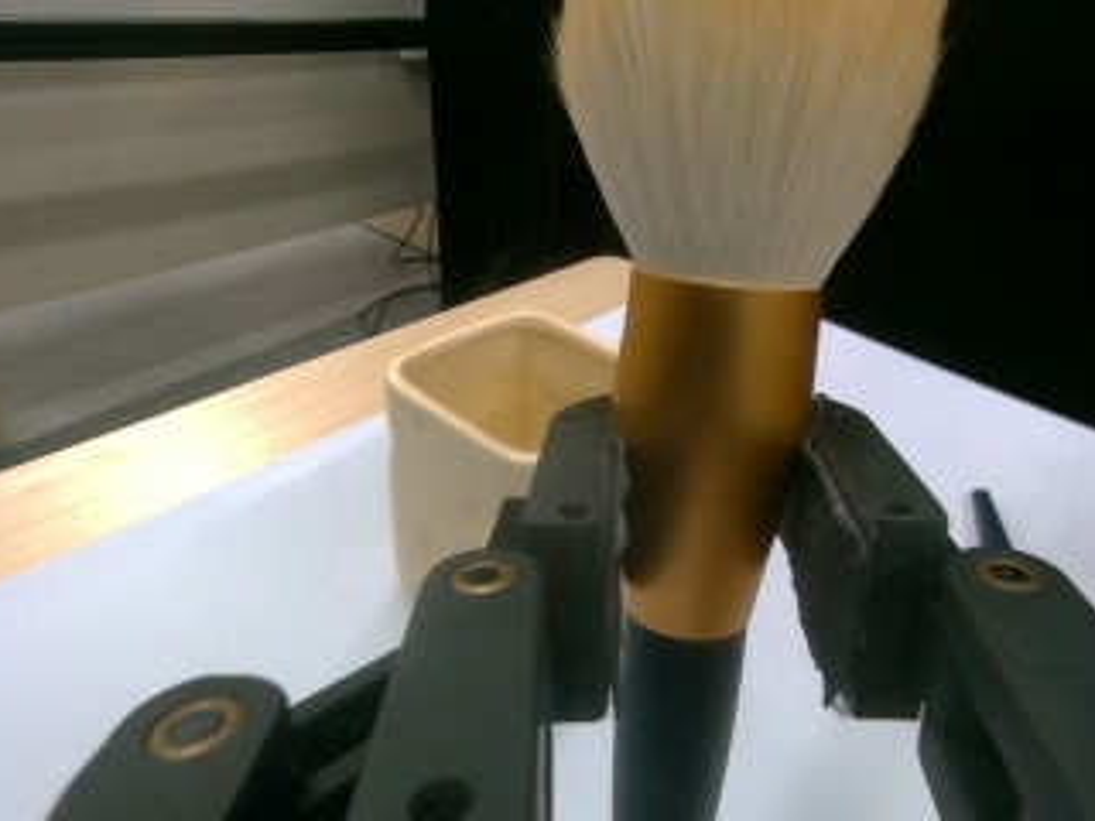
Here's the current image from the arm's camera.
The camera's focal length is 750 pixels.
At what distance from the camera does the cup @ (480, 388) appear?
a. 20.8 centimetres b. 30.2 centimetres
b. 30.2 centimetres
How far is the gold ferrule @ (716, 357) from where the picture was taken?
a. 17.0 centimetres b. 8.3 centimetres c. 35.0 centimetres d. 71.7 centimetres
b. 8.3 centimetres
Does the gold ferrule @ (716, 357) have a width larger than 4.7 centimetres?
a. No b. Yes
a. No
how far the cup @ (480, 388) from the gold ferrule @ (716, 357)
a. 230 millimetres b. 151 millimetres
a. 230 millimetres
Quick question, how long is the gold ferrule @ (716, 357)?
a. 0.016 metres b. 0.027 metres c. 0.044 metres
c. 0.044 metres
